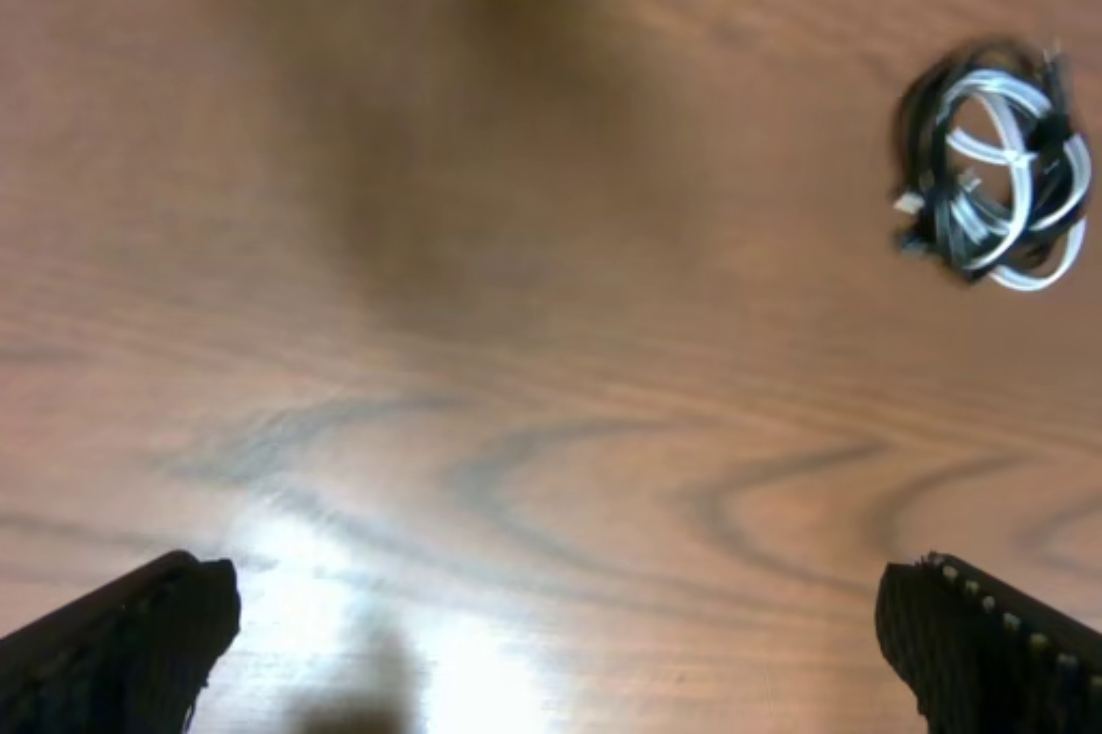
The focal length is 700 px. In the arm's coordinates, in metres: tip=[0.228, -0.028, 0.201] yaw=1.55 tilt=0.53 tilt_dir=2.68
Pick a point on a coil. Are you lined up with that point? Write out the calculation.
Coil: pixel (989, 164)
Going straight down, the gripper lands at: (436, 434)
Gap right in the image ≈ 0.281 m
Gap up in the image ≈ 0.138 m
Image right, in the arm's axes = (cos(yaw), sin(yaw)) = (cos(1.55), sin(1.55)) = (0.021, 1.000)
Image up, in the arm's axes = (-sin(yaw), cos(yaw)) = (-1.000, 0.021)
Move = gap right · image right + gap up · image up = 0.281 · (0.021, 1.000) + 0.138 · (-1.000, 0.021) = (-0.132, 0.284) m
Goal = tip + move = (0.228, -0.028) + (-0.132, 0.284) = (0.096, 0.256) m
Distance to move = √((-0.132)² + 0.284²) = 0.313 m
Lined up (within 0.02 m)? 0.313 ≥ 0.02, so no
